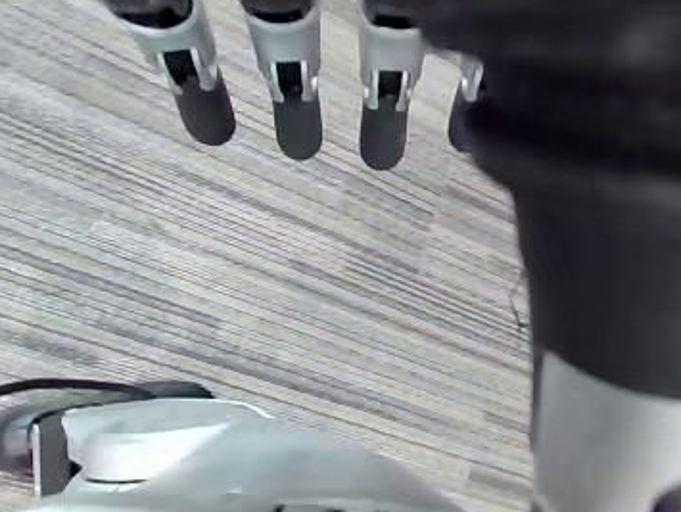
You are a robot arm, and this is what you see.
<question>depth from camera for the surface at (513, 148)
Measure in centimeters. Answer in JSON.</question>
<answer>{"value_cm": 5}</answer>
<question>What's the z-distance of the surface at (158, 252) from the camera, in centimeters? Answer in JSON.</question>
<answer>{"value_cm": 54}</answer>
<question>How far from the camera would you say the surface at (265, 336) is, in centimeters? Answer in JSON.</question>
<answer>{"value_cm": 56}</answer>
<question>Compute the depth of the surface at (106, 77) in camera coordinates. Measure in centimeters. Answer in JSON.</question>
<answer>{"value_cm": 56}</answer>
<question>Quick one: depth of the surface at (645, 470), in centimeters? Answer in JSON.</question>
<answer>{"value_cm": 6}</answer>
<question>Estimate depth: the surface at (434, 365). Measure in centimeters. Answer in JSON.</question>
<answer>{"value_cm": 62}</answer>
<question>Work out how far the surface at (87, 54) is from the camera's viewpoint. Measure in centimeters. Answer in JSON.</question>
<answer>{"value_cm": 56}</answer>
